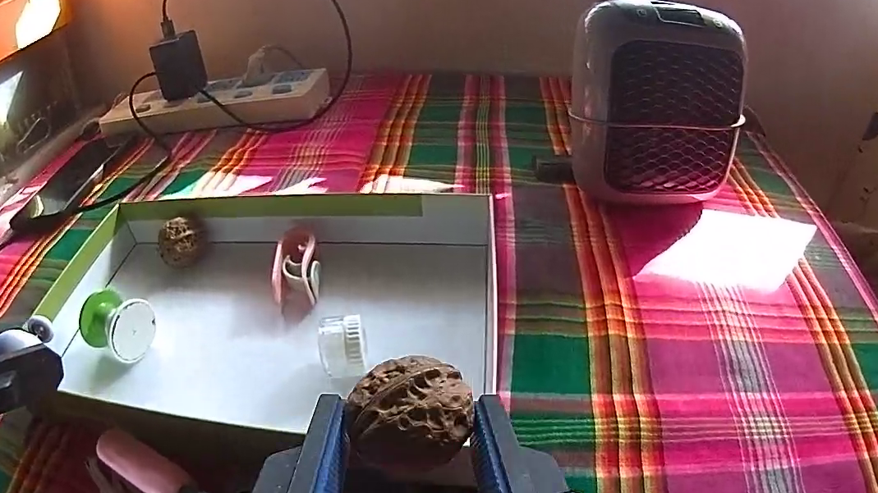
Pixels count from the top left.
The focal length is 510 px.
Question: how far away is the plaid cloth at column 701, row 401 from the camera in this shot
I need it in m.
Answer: 0.199 m.

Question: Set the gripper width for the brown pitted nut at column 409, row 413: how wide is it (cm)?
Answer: 2.8 cm.

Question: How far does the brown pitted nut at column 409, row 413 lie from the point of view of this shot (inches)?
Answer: 4.2 in.

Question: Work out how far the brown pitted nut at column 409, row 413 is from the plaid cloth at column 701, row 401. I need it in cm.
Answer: 16.6 cm.

